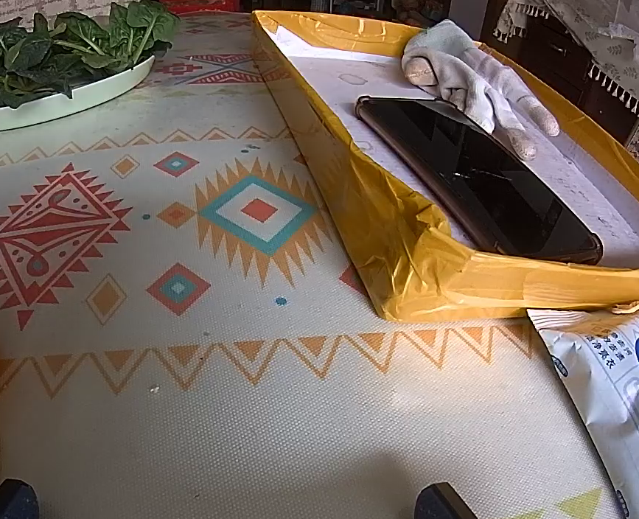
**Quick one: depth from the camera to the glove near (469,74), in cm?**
~30.5 centimeters

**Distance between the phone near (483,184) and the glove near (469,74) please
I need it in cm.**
~13.7 centimeters

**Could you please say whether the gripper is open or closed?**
It appears open.

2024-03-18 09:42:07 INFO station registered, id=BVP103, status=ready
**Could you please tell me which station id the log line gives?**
The station id in the log line is BVP103.

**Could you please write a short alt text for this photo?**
A dark phone and a pale glove lie in a shallow yellow box on a patterned tablecloth, near a dish of leafy greens.

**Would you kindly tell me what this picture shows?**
It shows a table with a geometric-patterned cover, holding a yellow-taped open box with a phone and a glove in it, a dish of green leaves and a pale packet.

